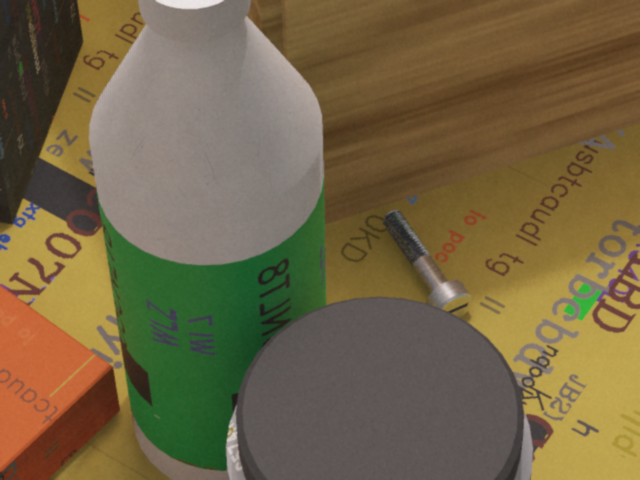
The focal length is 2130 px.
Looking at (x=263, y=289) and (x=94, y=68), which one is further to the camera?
(x=94, y=68)

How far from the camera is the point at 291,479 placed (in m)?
0.586

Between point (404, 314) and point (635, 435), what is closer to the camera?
point (404, 314)

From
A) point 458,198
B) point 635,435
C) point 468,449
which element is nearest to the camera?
point 468,449

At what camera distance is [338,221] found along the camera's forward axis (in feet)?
2.557

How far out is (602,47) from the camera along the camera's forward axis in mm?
761

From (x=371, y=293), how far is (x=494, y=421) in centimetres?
16.9

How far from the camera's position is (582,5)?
0.739m

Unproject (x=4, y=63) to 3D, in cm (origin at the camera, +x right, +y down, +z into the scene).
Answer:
(-10.9, -6.1, 73.8)

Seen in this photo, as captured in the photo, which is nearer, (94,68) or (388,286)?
(388,286)

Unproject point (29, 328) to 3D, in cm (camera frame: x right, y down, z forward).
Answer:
(-9.8, 3.0, 71.7)

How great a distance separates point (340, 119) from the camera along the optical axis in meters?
0.735

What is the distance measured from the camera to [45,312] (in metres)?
0.756

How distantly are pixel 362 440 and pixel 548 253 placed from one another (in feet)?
0.644

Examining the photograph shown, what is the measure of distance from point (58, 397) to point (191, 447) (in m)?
0.048

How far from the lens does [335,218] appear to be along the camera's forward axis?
0.778m

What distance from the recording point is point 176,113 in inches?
22.76

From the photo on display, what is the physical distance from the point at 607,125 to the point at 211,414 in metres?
0.215

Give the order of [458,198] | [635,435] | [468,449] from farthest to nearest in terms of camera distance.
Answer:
[458,198] > [635,435] > [468,449]

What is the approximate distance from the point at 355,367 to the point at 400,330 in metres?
0.018

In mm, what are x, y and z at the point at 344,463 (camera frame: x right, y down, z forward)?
(7, 62, 589)

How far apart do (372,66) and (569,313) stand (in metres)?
0.115

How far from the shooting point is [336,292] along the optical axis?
760 mm
